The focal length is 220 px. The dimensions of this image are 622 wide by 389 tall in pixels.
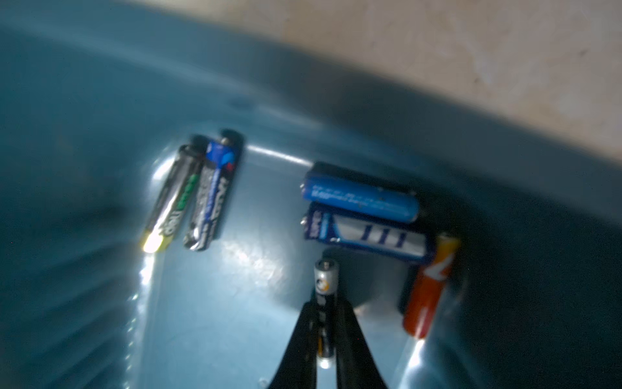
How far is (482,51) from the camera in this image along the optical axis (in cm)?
7.7

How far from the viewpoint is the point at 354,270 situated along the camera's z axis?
0.093 metres

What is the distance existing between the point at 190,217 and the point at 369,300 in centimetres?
8.4

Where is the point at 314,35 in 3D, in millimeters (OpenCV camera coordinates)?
(-1, -52, 78)

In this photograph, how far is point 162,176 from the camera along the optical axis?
89mm

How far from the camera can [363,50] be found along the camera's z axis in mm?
79

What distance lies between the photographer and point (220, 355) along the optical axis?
0.343 ft

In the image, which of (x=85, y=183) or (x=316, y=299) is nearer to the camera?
(x=85, y=183)

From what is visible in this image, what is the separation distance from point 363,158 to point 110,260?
10.5 centimetres

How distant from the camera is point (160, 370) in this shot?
0.354 feet

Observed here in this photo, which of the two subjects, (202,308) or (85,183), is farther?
(202,308)

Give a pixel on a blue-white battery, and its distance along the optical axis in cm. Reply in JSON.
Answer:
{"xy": [366, 234], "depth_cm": 7.8}

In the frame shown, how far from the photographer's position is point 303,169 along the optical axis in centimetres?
8.5

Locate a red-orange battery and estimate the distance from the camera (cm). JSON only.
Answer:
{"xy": [430, 289], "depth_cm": 8.5}

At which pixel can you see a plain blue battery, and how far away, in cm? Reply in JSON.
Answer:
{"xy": [360, 196], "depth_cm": 7.7}

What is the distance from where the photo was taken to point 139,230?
0.091 meters

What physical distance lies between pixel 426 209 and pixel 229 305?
0.309 feet

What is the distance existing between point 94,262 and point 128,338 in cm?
4.7

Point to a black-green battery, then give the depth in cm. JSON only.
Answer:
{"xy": [170, 201], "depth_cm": 8.2}

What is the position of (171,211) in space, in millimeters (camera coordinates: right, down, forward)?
(-56, 7, 84)

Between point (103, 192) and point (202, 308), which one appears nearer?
point (103, 192)

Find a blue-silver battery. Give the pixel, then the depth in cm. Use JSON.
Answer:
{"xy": [213, 195], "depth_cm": 8.4}
